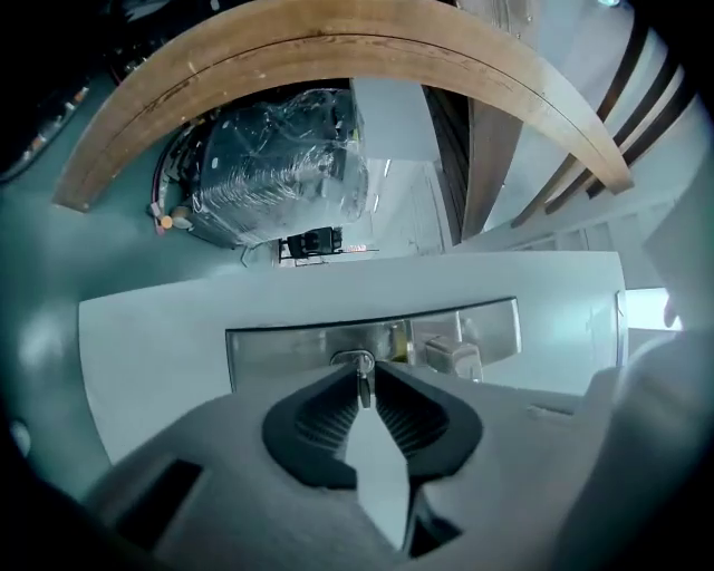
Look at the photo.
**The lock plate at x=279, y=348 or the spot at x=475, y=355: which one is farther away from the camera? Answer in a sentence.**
Of the lock plate at x=279, y=348 and the spot at x=475, y=355, the one with the larger depth is the lock plate at x=279, y=348.

